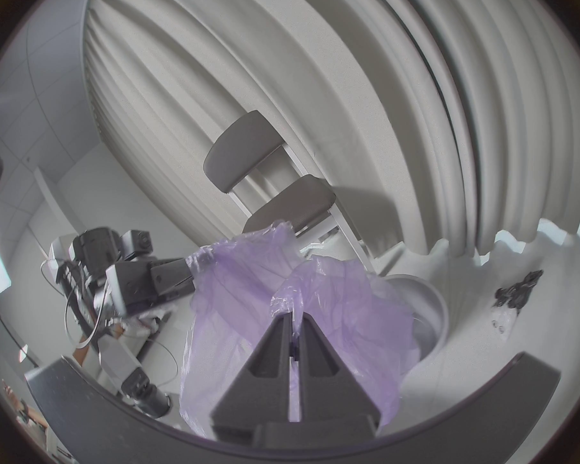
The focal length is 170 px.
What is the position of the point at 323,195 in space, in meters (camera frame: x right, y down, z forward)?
(0.089, -0.096, 0.426)

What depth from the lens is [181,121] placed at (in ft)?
2.21

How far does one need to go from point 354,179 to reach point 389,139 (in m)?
0.18

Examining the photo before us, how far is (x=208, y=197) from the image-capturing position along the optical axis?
103.3 centimetres

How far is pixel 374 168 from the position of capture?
47.4 cm

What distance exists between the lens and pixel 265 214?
64.1 cm

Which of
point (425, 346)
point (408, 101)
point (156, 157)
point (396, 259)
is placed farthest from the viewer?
point (156, 157)

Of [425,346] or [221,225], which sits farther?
[221,225]

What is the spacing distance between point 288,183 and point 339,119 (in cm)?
43.8

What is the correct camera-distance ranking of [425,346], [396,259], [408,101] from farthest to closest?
[396,259]
[425,346]
[408,101]

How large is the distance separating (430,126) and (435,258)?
0.49m

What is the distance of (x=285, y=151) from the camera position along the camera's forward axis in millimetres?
722

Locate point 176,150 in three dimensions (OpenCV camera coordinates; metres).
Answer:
(-0.685, -0.482, 0.812)

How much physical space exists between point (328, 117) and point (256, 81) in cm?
21.8

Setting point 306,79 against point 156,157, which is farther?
point 156,157

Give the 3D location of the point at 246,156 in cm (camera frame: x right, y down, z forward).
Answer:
(-18.9, -32.3, 65.9)

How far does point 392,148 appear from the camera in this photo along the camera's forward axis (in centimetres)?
34.6

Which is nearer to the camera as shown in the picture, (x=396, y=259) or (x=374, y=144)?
(x=374, y=144)

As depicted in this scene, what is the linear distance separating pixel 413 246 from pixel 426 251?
0.176ft

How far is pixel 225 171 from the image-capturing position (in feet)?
2.24

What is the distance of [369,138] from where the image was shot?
39.7 cm

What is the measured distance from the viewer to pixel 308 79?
335 mm

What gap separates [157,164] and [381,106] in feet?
5.01
